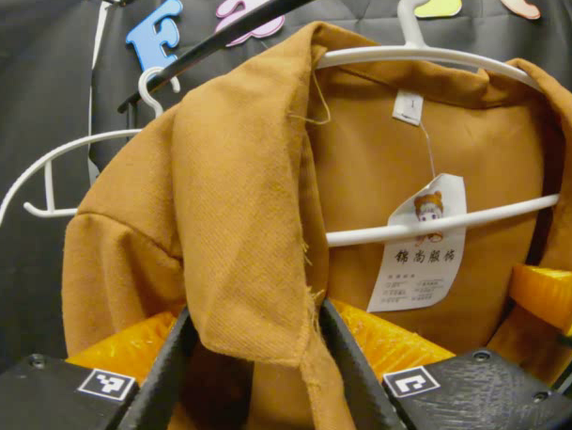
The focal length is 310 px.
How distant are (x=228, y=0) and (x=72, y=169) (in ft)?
2.46

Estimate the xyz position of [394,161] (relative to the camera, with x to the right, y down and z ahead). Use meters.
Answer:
(0.050, -0.026, 0.128)

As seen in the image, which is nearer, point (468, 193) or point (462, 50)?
point (468, 193)

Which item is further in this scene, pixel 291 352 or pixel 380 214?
pixel 380 214

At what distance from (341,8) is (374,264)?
2.588ft

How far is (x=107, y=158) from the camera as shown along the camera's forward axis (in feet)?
2.59

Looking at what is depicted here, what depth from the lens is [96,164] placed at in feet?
2.60

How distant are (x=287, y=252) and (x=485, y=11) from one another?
935mm

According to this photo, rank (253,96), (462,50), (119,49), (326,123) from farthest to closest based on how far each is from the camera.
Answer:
(119,49)
(462,50)
(326,123)
(253,96)

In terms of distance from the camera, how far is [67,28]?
0.60 meters

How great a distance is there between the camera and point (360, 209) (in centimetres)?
12.9

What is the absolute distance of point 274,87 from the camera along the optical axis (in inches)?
3.88

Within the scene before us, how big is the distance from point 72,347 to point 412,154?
0.20 m

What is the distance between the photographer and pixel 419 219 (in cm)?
12.6

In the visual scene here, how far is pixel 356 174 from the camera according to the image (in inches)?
5.07

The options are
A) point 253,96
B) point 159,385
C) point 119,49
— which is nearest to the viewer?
point 159,385

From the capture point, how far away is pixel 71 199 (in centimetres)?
71.9

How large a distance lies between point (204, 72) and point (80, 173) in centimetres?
50.6

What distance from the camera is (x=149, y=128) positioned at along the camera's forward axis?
0.382 feet

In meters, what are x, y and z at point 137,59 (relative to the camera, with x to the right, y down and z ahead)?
(-0.472, -0.550, 0.751)

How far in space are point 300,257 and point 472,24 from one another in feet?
2.86

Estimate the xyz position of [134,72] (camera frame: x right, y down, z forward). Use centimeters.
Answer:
(-47.2, -49.3, 75.2)

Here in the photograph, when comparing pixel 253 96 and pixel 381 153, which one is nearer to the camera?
pixel 253 96
